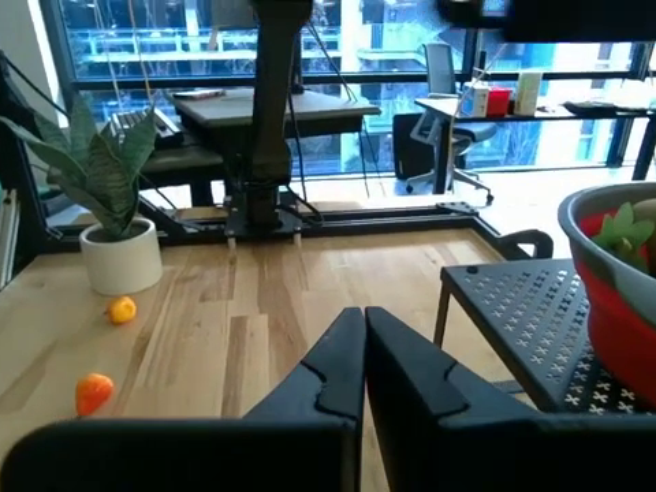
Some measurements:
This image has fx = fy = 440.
Of the surface at (x=371, y=267) and the surface at (x=503, y=105), the one in front from the camera's view is the surface at (x=371, y=267).
Between the surface at (x=499, y=105) and the surface at (x=55, y=151), the one that comes first in depth is the surface at (x=55, y=151).
Taking depth into account, the surface at (x=503, y=105) and the surface at (x=30, y=101) are 227.0 cm apart.
Comparing the surface at (x=179, y=213) with the surface at (x=30, y=101), the nearer to the camera is the surface at (x=30, y=101).
The surface at (x=474, y=161) has a depth from the camera of 371.8 cm.
Measured in 3D, the distance from the surface at (x=55, y=151) to the surface at (x=179, y=213) is 35.1 cm.
The direct distance between the surface at (x=474, y=161) and the surface at (x=499, y=105) works out to 139.7 cm.
